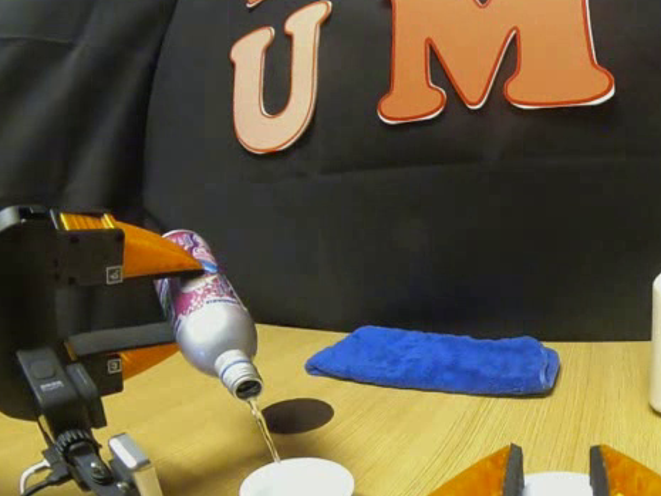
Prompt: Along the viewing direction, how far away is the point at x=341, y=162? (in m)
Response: Approximately 0.784 metres

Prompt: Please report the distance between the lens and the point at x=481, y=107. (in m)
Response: Approximately 0.596 metres

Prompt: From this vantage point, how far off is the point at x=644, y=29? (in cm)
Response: Approximately 40.6 centimetres

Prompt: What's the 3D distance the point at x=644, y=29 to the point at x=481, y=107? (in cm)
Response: Approximately 26.2 centimetres

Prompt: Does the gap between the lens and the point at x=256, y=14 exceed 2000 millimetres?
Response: No

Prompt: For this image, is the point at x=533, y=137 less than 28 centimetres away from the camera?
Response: No

